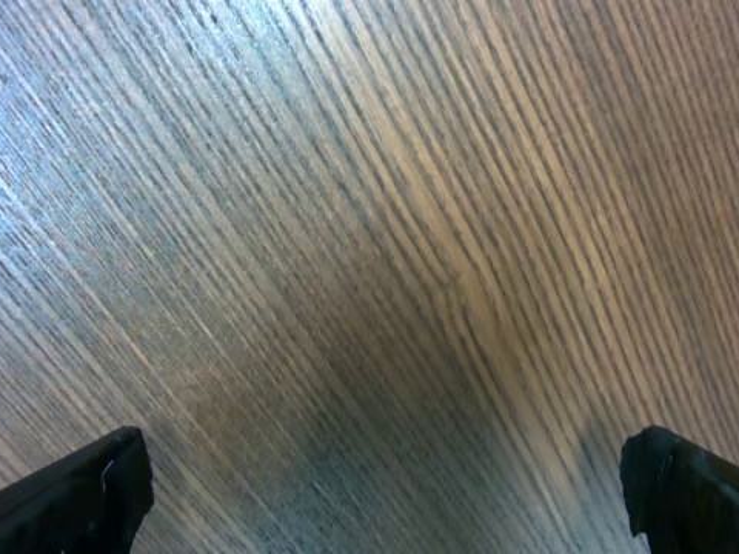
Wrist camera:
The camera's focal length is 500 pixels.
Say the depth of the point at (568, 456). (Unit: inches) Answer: 4.7 inches.
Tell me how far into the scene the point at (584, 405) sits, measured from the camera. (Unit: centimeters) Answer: 11.6 centimeters.
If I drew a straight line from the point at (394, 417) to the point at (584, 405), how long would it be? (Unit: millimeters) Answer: 45 millimeters.
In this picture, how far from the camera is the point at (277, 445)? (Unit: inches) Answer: 4.5 inches.
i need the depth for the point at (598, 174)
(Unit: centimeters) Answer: 10.5 centimeters.
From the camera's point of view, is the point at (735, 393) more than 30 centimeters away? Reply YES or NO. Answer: NO.
